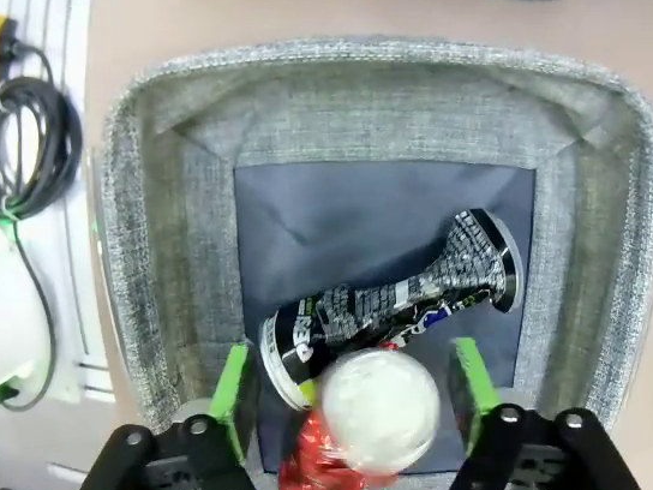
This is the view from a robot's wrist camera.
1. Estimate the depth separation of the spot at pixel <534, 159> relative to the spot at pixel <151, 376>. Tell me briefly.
Depth difference is 0.028 m.
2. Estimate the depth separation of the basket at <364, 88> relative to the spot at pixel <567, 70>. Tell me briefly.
Depth difference is 0.067 m.
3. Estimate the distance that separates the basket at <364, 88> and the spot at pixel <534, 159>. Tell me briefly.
Somewhere around 0.095 m.
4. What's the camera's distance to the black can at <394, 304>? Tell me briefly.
I'd estimate 0.180 m.
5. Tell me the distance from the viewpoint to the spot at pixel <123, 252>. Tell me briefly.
It's about 0.157 m away.
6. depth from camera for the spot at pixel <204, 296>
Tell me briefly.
The depth is 0.229 m.
